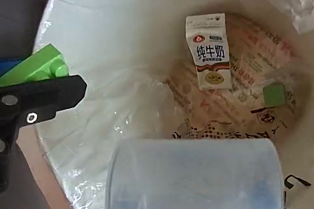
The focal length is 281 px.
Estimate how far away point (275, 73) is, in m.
0.394
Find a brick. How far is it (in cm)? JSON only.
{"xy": [30, 71], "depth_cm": 11.8}
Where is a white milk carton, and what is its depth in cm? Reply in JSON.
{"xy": [208, 53], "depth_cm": 34.7}
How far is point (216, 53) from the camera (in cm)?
34.5
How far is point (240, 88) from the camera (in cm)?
41.9
